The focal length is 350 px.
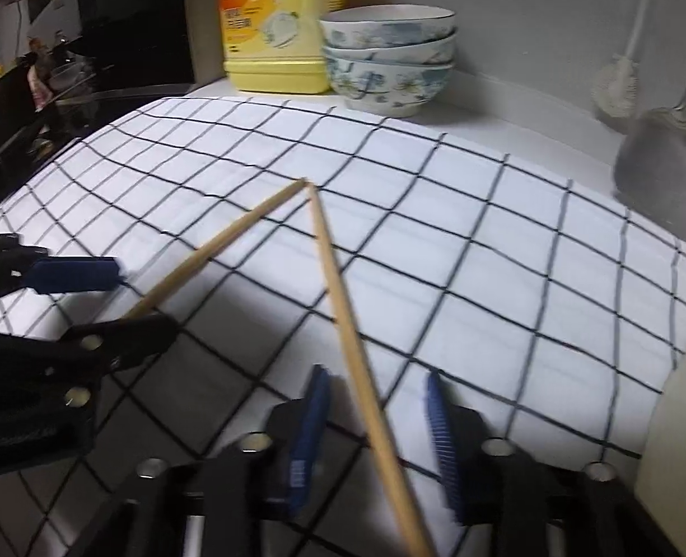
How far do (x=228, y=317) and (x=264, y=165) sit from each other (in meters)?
0.123

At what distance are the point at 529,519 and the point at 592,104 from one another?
0.355 metres

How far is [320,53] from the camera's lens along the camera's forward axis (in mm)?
284

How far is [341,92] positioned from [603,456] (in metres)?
0.312

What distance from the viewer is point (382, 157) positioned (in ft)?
0.725

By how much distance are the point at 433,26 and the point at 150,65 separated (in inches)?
16.65

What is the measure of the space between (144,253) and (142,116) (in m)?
0.248

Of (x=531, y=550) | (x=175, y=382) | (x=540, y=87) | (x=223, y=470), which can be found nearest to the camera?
(x=531, y=550)

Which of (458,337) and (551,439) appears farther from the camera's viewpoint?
(458,337)

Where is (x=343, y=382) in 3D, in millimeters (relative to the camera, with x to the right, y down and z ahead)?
(0, 39, 126)

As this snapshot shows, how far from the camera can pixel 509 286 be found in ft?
0.506

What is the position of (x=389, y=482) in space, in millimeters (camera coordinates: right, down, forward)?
(14, 68, 100)

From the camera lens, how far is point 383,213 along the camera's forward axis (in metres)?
0.190

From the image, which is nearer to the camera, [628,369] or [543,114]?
[628,369]

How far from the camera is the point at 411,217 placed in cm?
18.7

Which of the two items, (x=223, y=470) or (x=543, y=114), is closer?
(x=223, y=470)

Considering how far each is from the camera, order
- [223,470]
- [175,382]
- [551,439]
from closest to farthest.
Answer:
[223,470] → [551,439] → [175,382]

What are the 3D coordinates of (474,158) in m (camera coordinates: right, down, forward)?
(0.086, -0.082, 0.209)

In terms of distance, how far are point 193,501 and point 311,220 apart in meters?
0.151

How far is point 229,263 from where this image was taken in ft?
0.549

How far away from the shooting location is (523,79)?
0.267m

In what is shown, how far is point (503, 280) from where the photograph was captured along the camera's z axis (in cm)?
15.6

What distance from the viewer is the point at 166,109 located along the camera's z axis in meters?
0.316
